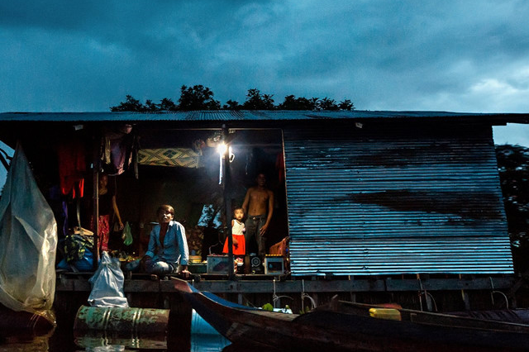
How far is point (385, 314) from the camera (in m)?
4.96
